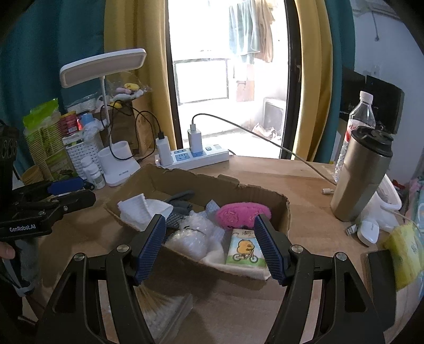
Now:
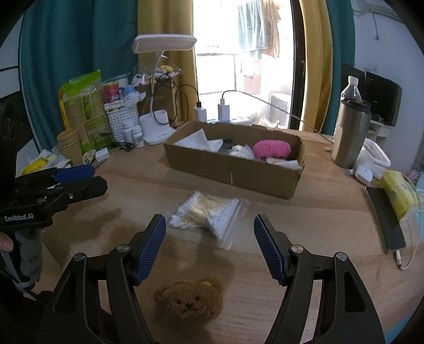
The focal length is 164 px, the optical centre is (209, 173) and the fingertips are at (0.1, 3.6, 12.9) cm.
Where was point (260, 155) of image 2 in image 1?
[225, 224]
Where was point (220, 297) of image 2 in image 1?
out of view
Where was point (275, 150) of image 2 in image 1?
[246, 220]
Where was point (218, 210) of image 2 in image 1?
[158, 310]
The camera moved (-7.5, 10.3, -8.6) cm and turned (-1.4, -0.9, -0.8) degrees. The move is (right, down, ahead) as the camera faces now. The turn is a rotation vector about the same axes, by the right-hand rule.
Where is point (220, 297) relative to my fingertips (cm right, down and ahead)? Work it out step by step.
In image 1: out of view, so can't triangulate
Depth by eye ≈ 12.9 cm
Right of the camera ≈ 1.1 cm
Down from the camera ≈ 12.6 cm
Offset = (right, down, depth) − fingertips = (1.1, 12.6, 12.9) − (0.1, 3.6, 12.9) = (1.0, 9.0, 0.0) cm
Between the fingers? no
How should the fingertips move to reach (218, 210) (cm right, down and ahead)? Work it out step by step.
In image 1: (158, 310)
Lens distortion: too large to triangulate
Depth by eye ≈ 21.5 cm
Right of the camera ≈ 1.2 cm
Down from the camera ≈ 5.0 cm
Offset = (right, down, depth) − fingertips = (1.2, 5.0, 21.5) − (0.1, 3.6, 12.9) = (1.1, 1.4, 8.6) cm
Between the fingers? no
